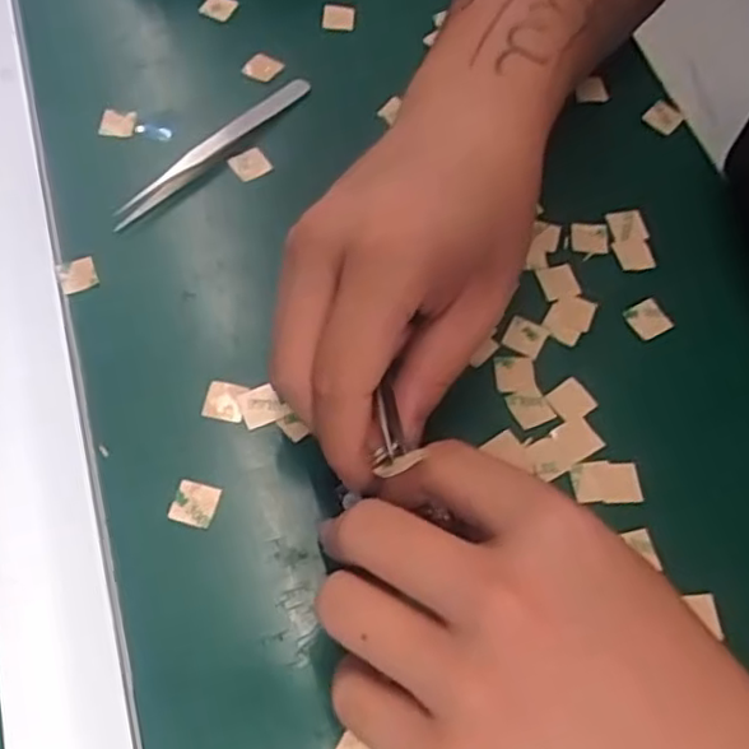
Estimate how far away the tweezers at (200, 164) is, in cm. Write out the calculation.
Edge pixels: (116, 223), (306, 80)
True size parallel to the image plane ≈ 10.7 cm
Size in the image = sqrt((306 - 116)^2 + (223 - 80)^2) = 238 px
Focal length ≈ 790 px
Depth = focal length * true size / size in the image = 790 * 10.7 / 238 = 35.5 cm
